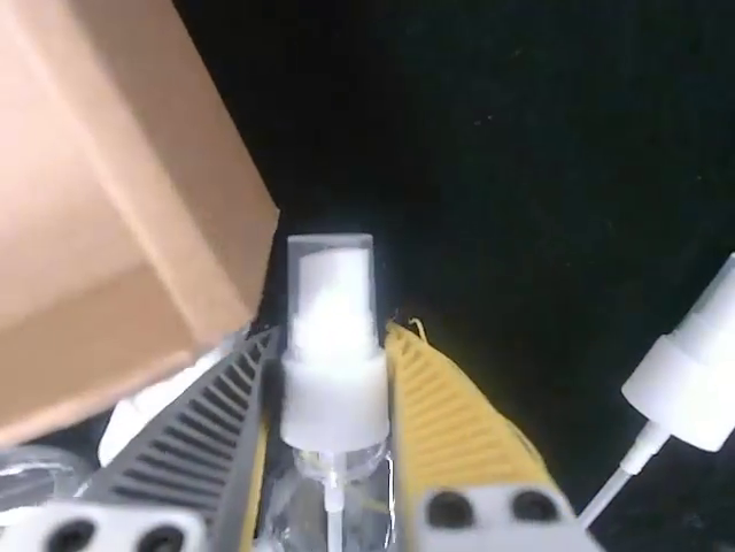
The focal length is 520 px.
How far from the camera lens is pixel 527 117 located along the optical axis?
112 millimetres

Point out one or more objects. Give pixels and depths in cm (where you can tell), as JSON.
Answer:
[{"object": "clear bottle", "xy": [334, 476]}, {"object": "cardboard box", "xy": [105, 230], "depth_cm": 11.8}]

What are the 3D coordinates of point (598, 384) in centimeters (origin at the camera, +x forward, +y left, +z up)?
(13.4, -6.2, -2.9)

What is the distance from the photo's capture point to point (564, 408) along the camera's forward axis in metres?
0.14

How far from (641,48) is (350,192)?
0.218ft

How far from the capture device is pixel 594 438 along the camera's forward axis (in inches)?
5.51

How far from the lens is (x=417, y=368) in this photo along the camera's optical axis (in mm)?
114

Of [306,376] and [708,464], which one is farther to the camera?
[708,464]

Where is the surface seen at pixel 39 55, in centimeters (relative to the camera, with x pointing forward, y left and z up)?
(5.5, 3.3, 2.2)

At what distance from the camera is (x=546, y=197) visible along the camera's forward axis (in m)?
0.12

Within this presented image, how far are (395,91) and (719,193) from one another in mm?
76

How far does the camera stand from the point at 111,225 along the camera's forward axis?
0.12 metres

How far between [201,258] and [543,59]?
8.2 cm

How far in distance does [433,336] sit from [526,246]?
3.1cm

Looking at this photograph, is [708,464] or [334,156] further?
[708,464]

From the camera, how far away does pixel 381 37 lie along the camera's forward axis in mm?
107

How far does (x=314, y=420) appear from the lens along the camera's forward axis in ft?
0.36
